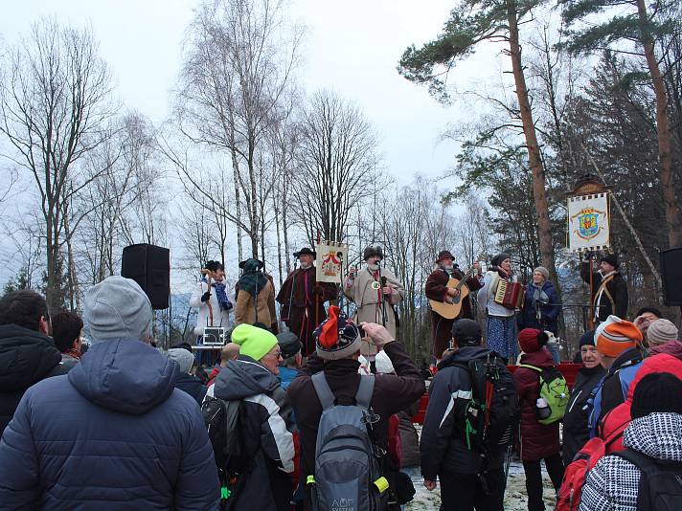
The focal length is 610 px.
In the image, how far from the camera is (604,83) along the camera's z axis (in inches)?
1068

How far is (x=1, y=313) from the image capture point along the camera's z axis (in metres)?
3.35

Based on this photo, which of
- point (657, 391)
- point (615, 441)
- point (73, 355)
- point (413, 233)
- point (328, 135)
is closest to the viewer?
point (657, 391)

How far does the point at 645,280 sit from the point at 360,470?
26.3 m

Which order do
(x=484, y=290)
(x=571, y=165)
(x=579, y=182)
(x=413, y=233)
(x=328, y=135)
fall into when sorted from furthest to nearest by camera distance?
(x=413, y=233) → (x=328, y=135) → (x=571, y=165) → (x=579, y=182) → (x=484, y=290)

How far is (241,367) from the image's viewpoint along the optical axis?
347cm

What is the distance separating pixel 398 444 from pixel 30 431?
2.22m

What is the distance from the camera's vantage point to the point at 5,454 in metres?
2.02

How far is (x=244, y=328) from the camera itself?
150 inches

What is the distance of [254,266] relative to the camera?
11.0 m

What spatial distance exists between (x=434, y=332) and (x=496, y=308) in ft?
3.94

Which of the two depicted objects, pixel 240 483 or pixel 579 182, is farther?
pixel 579 182

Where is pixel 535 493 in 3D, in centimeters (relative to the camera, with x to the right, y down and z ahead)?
(182, 222, 573)

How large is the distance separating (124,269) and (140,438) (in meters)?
6.39

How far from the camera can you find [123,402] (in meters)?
1.99

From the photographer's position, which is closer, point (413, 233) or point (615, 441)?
point (615, 441)

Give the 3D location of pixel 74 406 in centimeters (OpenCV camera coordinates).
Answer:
(-89, 50, 204)

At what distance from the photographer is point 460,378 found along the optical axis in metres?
4.49

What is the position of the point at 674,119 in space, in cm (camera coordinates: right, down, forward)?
(1308, -535, 2413)

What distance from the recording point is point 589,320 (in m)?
11.4

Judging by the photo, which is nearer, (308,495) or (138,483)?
(138,483)

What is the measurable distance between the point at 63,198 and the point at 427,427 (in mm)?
26490

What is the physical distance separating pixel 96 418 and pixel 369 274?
861 centimetres
